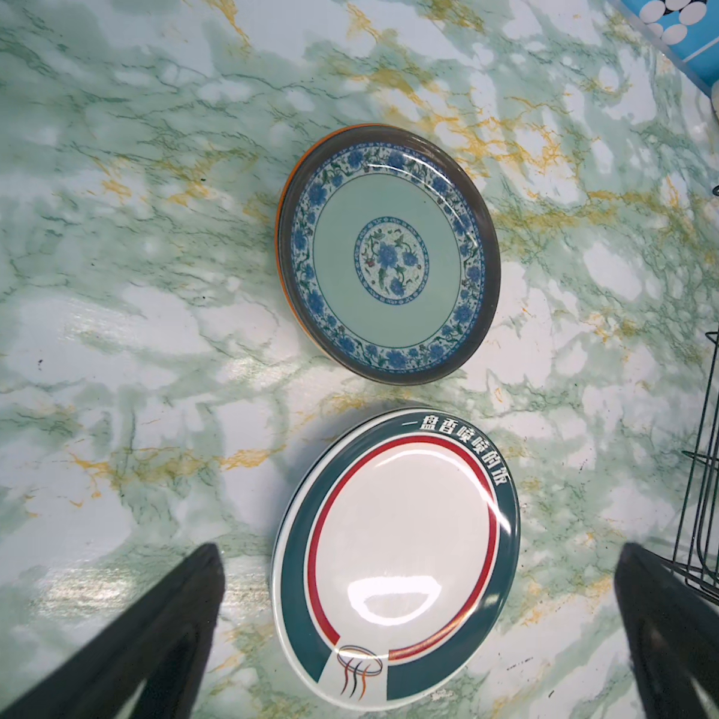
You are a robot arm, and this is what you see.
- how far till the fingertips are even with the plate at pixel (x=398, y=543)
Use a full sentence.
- The forward distance from the fingertips along the gripper's axis to the plate at pixel (x=398, y=543) is 13.5 cm.
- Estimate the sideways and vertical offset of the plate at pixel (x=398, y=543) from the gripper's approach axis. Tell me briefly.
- Move 0.9 cm to the left and 16.8 cm down.
